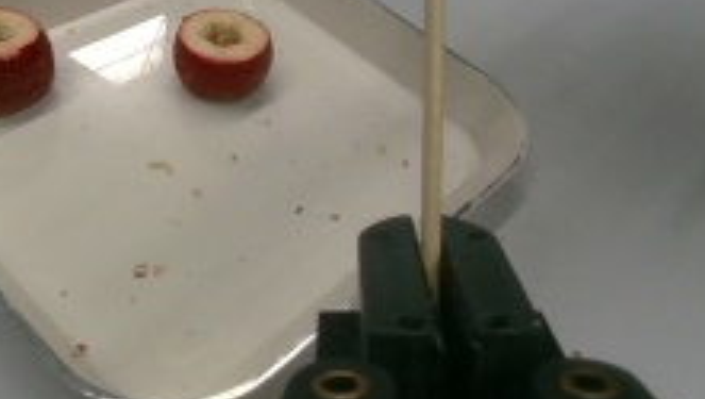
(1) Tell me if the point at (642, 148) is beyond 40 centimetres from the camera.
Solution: no
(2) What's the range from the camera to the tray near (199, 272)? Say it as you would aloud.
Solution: seventeen centimetres
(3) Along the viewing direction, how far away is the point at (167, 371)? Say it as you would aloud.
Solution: fifteen centimetres
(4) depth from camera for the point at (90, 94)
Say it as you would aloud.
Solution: twenty-one centimetres
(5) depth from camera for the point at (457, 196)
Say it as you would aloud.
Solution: twenty-one centimetres
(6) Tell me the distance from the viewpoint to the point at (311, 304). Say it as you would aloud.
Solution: seventeen centimetres
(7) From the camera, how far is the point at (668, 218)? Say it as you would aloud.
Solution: twenty-two centimetres
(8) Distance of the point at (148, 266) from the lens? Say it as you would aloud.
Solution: seventeen centimetres
